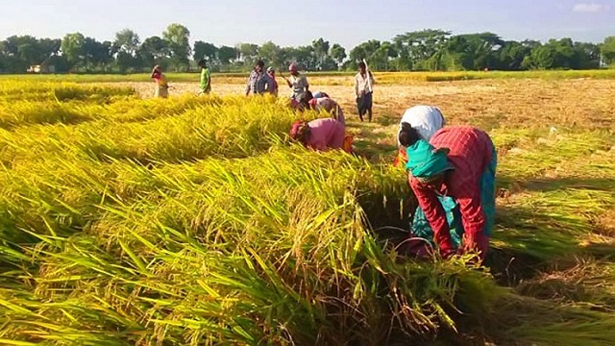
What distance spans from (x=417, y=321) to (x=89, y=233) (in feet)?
5.12

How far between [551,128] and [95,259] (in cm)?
749

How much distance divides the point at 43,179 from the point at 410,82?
109 feet

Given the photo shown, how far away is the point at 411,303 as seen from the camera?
196 cm

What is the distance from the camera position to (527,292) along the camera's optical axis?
2.52 metres

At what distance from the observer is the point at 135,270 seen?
2080mm

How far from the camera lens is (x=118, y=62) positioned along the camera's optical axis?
6881 centimetres

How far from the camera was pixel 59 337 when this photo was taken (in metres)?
1.68

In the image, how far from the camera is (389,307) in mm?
2004

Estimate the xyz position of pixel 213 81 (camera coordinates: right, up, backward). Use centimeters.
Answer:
(-712, 698, -4047)

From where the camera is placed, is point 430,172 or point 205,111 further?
point 205,111

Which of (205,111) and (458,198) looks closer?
(458,198)

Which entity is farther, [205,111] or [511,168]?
[205,111]

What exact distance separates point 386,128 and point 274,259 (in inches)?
298

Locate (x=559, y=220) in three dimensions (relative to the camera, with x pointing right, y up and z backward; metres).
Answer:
(1.62, -0.31, -3.42)

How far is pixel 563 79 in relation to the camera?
32.7 metres

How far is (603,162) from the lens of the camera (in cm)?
505

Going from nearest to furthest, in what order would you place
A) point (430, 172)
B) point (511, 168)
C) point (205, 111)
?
point (430, 172), point (511, 168), point (205, 111)

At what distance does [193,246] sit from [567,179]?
3695 millimetres

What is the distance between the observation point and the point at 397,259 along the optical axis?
7.18 ft

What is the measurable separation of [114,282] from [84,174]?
56.4 inches

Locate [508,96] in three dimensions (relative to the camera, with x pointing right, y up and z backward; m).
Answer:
(6.74, 2.56, -17.81)

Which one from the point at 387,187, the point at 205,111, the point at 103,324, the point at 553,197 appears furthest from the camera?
the point at 205,111
